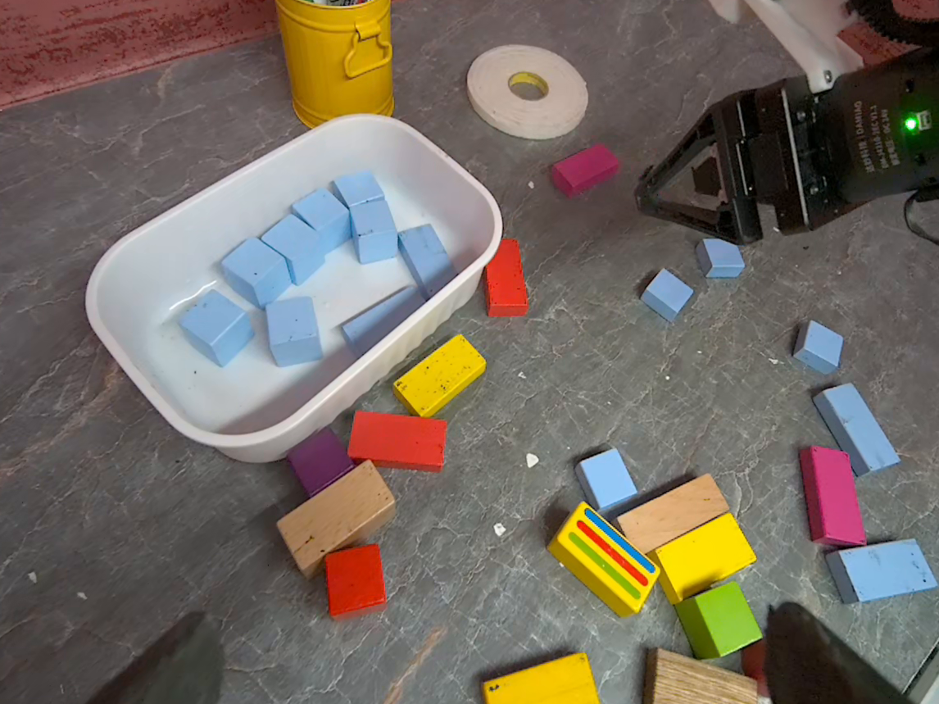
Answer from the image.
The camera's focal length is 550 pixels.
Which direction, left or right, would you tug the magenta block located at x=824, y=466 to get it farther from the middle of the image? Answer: Right.
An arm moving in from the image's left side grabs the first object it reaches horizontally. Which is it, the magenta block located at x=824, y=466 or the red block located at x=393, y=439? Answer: The red block.
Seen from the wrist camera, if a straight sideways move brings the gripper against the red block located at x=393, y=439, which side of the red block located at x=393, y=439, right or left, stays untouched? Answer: Left.
